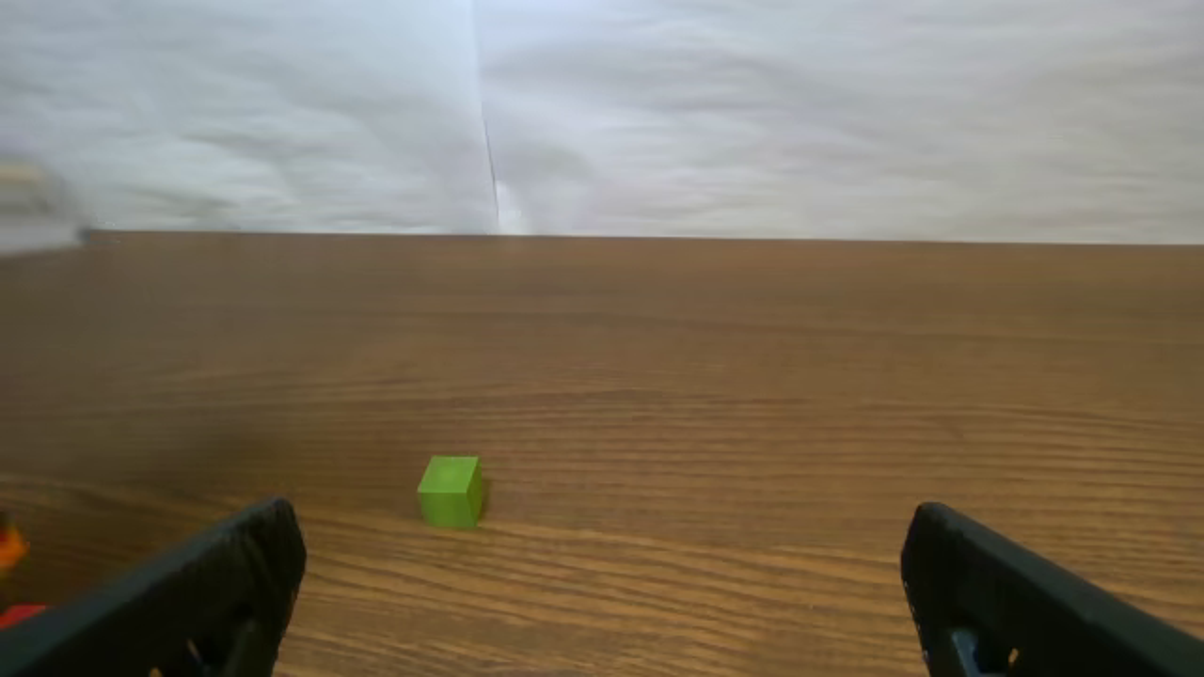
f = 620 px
For a two-finger grasp, how wide is the green cube near (x=450, y=489)?
Answer:
3.3 centimeters
